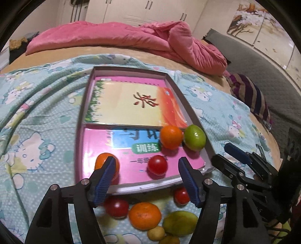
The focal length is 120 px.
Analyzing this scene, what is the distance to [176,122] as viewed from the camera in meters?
0.24

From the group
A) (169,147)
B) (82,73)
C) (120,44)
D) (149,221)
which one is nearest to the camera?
(149,221)

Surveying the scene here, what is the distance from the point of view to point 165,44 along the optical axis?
1.829 feet

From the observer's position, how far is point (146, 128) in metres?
0.21

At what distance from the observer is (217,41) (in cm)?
117.9

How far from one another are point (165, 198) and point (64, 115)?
0.23 m

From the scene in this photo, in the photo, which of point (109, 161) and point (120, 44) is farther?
point (120, 44)

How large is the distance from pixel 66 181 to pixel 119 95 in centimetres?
19.6

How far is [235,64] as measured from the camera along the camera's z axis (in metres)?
1.02

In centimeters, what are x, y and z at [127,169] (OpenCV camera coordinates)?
(-3.0, 6.1, 16.1)

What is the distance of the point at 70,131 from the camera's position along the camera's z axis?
6.29 inches

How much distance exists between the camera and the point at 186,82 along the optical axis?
0.41 metres

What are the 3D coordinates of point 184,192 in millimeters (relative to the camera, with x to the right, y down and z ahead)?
(54, 94, 147)

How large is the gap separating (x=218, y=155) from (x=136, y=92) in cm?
21.4

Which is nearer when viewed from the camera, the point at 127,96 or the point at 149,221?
the point at 149,221

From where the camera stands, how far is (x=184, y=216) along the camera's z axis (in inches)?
4.51

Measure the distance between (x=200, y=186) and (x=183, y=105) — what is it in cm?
23.5
